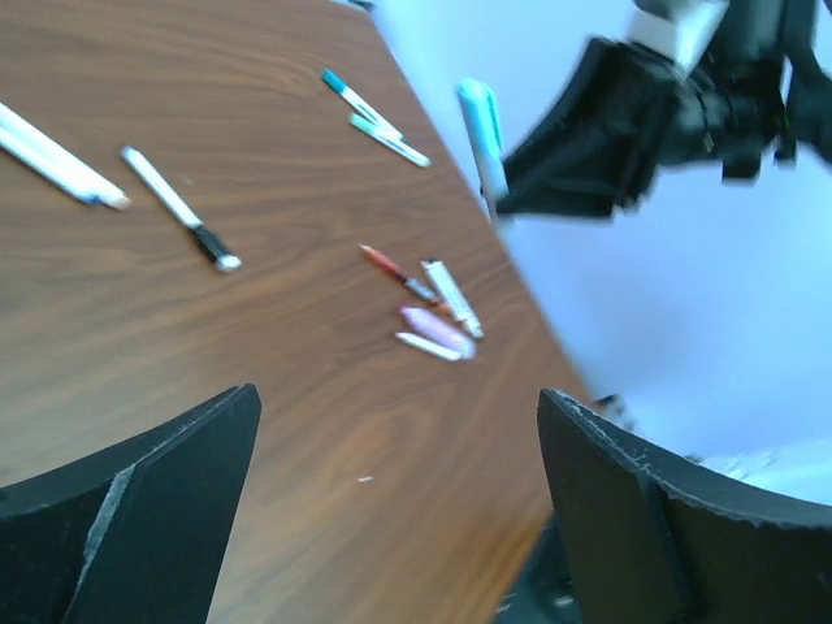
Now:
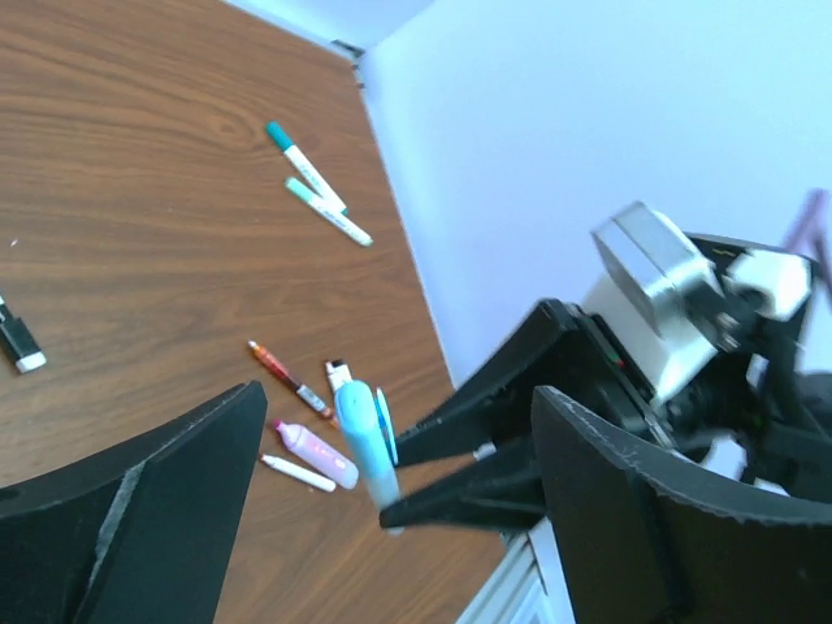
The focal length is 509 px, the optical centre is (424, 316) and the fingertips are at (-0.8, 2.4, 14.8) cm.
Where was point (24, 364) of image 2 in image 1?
[223, 264]
